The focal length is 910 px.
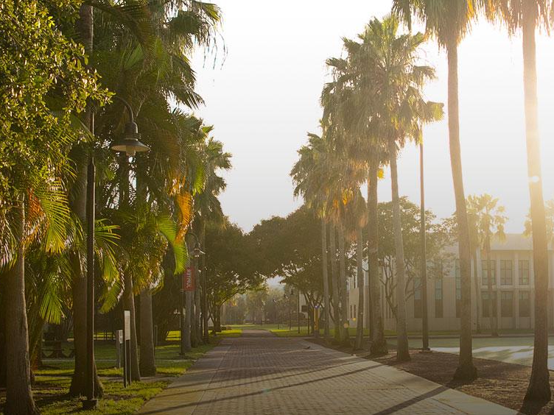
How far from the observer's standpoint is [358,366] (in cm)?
2951

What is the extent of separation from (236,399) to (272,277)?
47906 mm

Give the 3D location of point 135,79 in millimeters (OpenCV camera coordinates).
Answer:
(-2547, -2328, 17094)

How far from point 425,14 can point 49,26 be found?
648 inches

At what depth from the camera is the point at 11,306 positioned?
12892mm

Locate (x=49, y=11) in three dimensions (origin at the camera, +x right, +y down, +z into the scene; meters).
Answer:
(-2.70, -2.36, 11.40)

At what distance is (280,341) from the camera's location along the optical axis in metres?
59.8

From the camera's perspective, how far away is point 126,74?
17097 mm

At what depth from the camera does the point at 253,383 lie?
22.6 meters

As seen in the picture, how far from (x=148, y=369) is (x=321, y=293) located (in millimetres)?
46430

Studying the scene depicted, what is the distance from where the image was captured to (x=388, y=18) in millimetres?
33016

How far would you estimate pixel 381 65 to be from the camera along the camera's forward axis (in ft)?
108

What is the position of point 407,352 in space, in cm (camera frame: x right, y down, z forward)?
(458, 509, 3158)

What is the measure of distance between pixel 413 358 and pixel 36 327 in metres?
16.0

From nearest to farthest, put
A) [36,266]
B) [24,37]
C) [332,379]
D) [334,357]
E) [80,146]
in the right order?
1. [24,37]
2. [80,146]
3. [36,266]
4. [332,379]
5. [334,357]

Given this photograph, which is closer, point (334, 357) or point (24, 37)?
point (24, 37)

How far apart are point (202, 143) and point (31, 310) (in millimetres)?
18034

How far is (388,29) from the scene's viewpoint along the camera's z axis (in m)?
33.3

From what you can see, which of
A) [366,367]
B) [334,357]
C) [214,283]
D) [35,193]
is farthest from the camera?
[214,283]

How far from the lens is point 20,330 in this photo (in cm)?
1285

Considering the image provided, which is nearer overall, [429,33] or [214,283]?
[429,33]

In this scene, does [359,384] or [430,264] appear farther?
[430,264]

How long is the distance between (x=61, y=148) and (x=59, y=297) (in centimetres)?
794
